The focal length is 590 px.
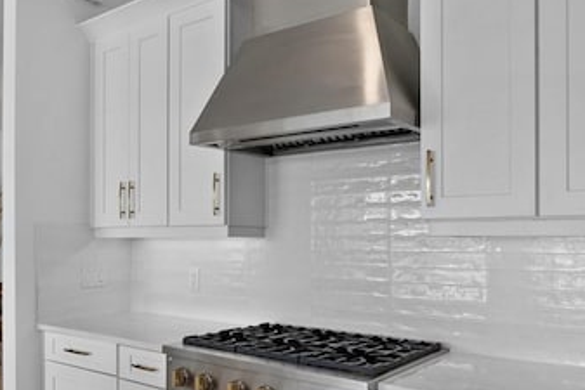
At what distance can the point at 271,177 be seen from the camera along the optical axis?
9.30 ft

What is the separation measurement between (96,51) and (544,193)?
2.46 m

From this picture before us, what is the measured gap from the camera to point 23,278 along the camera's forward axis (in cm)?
289

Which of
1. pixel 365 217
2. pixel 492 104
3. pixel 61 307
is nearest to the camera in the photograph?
pixel 492 104

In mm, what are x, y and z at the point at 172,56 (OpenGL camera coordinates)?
(-572, 659, -2820)

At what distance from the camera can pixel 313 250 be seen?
2.68 m

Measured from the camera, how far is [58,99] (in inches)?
122

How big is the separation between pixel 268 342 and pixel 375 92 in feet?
3.41

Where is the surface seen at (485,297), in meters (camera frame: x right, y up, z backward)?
(0.71, -0.38, -2.19)

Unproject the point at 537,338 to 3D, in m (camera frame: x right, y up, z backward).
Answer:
(0.86, -0.51, -2.07)

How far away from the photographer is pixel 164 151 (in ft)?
9.32

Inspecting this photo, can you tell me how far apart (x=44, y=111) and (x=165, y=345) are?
1462 millimetres

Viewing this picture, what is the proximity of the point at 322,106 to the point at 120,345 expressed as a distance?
1.39 meters

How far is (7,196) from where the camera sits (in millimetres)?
2901

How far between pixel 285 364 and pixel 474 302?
0.76 meters

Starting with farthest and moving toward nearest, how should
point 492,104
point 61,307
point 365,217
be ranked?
point 61,307, point 365,217, point 492,104

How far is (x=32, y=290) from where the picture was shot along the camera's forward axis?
2.93 m

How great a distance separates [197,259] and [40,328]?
2.78ft

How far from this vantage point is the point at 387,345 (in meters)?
2.20

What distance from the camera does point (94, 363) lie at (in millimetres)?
2663

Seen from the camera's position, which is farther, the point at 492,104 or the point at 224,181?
the point at 224,181

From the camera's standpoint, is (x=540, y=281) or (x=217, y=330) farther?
(x=217, y=330)

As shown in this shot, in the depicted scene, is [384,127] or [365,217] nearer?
[384,127]
